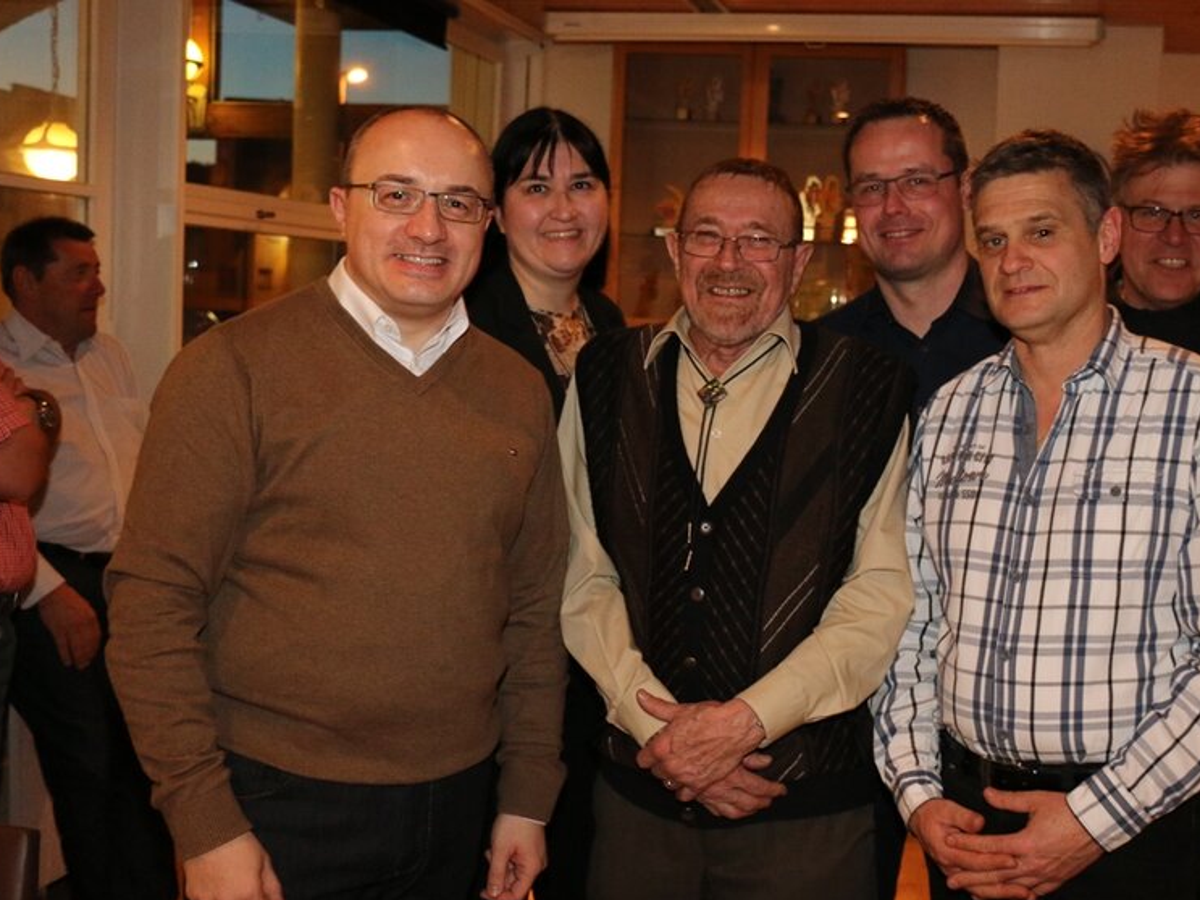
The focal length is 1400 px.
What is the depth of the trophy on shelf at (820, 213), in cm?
612.1
